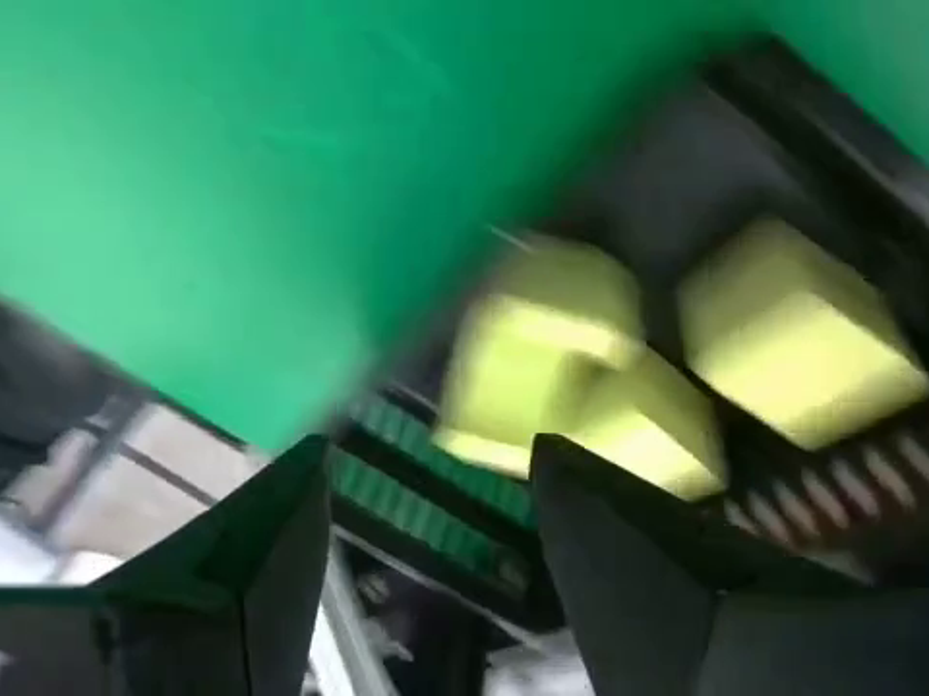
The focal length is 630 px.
> Compared to 2.8 cm, is the yellow-green block at 796,345 wider? Return a boolean.
True
